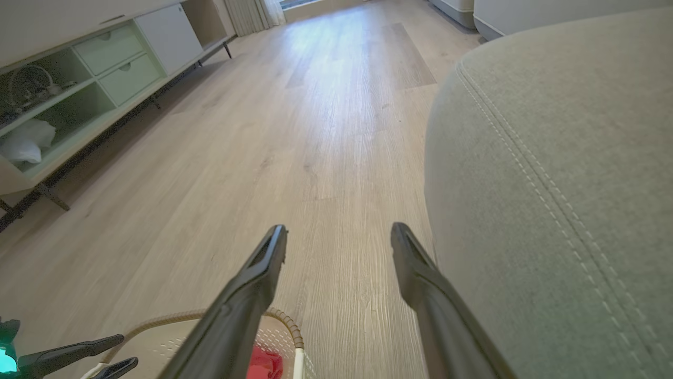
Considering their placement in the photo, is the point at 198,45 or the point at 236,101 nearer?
the point at 236,101

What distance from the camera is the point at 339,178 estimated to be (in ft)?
2.46

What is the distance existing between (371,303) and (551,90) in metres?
0.40

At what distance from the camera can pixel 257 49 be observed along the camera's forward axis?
232.5 cm

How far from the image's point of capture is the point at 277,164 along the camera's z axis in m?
0.88

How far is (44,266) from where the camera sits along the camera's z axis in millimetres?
790

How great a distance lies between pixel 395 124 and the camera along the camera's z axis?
2.935 feet

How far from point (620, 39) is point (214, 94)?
1.82 meters

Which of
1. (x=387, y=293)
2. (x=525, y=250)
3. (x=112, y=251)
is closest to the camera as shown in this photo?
(x=525, y=250)

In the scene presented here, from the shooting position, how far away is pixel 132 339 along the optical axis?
0.35 m

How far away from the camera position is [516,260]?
0.477ft

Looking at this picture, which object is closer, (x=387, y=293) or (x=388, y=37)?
(x=387, y=293)

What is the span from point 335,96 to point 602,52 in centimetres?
104.6

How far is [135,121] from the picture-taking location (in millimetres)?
1646

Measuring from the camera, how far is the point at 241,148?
1.03 meters

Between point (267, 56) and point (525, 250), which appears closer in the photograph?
point (525, 250)

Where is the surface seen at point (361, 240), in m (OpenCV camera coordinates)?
(0.055, 0.113, 0.575)

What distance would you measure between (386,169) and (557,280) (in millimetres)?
622

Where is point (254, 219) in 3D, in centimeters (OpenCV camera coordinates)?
(-21.8, 8.2, 70.5)

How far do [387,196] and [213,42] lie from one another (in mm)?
2107

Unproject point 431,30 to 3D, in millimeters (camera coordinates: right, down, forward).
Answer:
(580, -963, 1572)

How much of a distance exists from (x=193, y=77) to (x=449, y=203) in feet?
8.09

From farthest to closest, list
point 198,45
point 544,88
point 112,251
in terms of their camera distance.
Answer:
point 198,45, point 112,251, point 544,88
